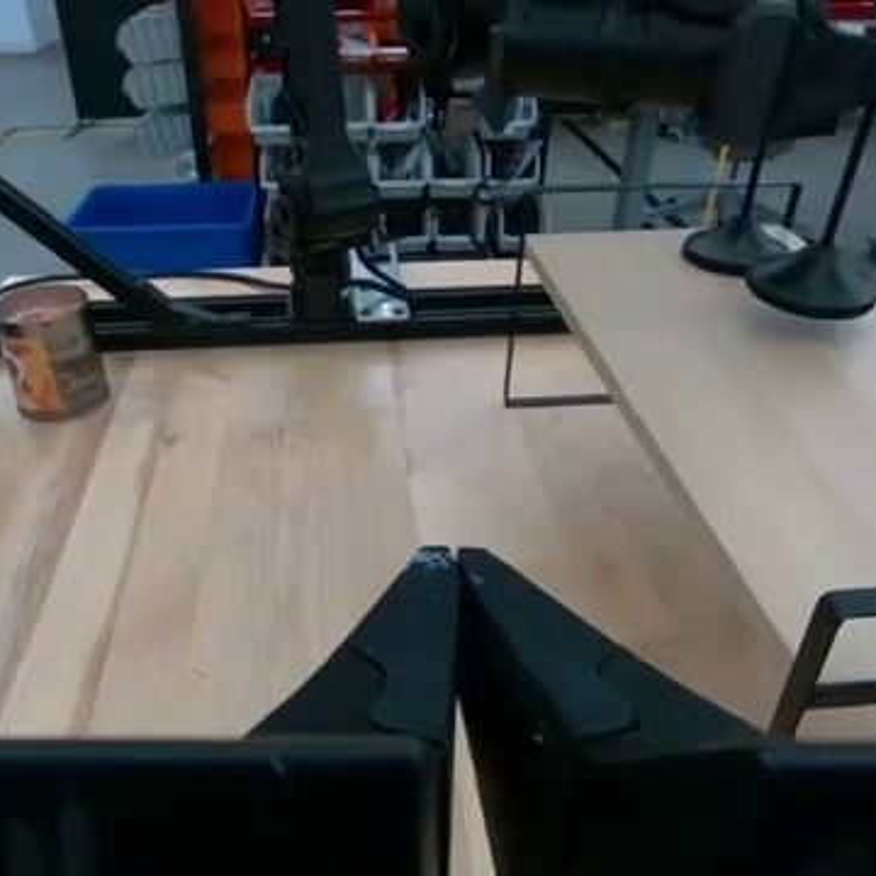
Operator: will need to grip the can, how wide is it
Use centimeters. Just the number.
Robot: 6.8
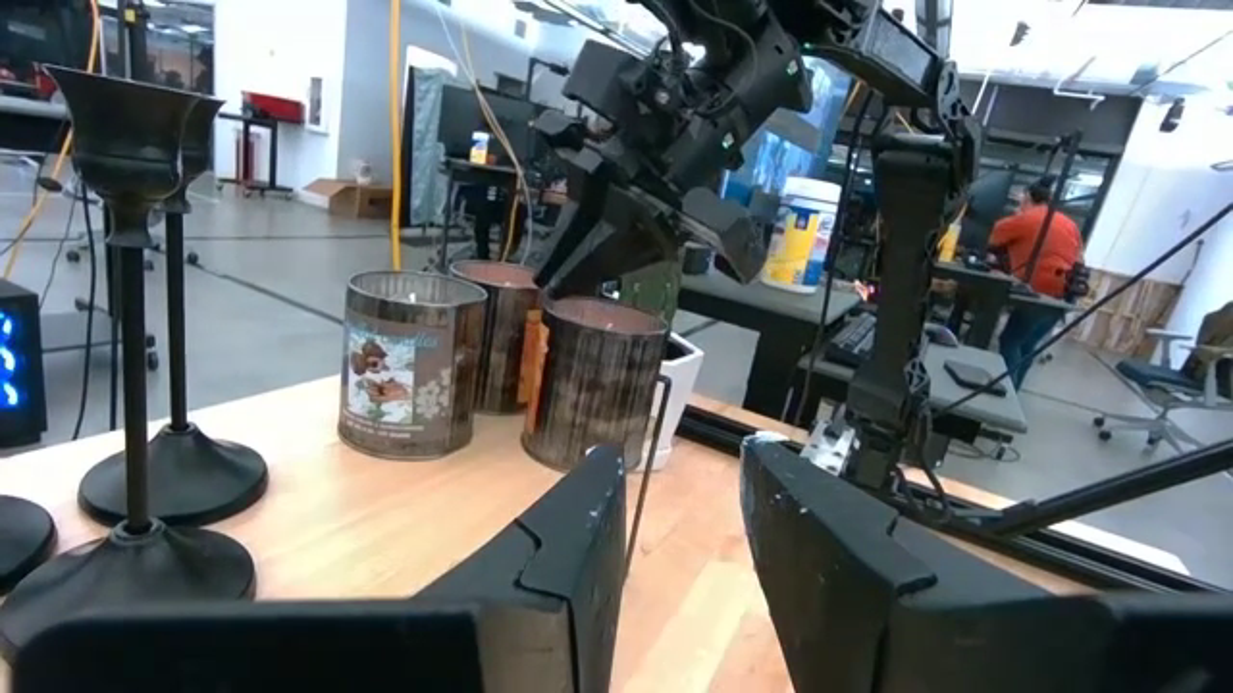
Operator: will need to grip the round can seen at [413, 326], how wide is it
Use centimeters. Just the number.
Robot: 6.9
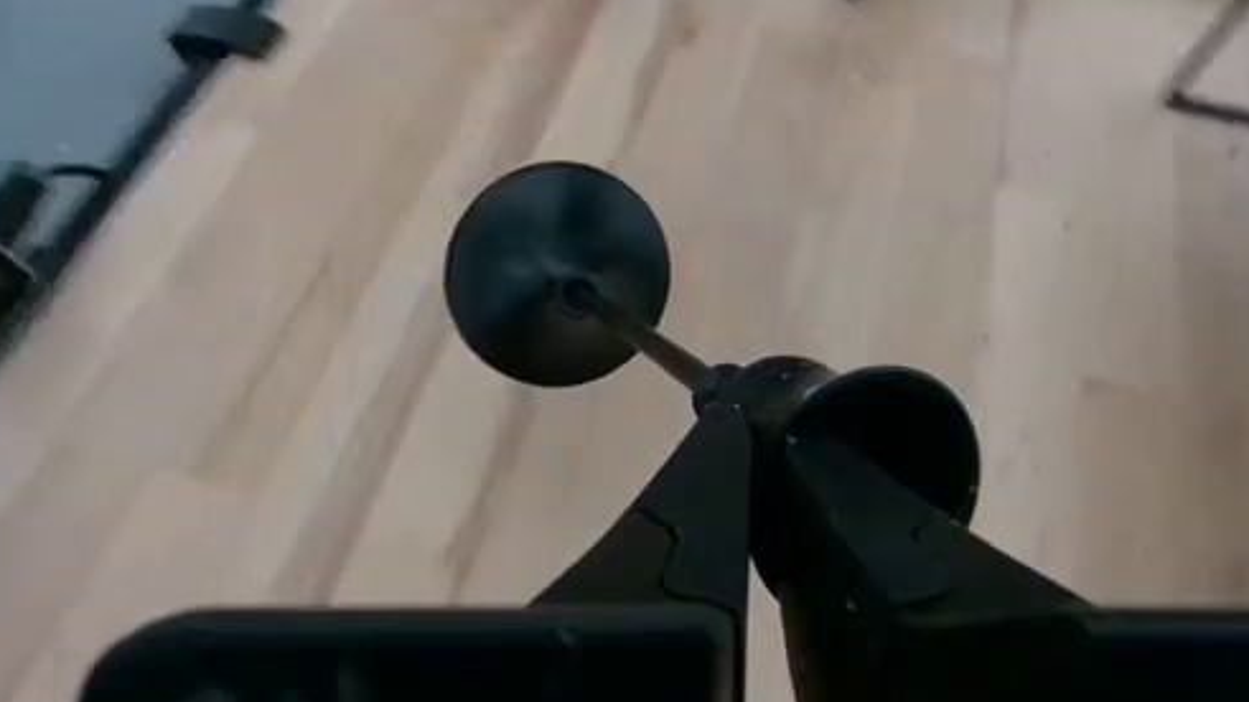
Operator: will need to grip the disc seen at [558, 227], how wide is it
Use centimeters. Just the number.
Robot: 5.0
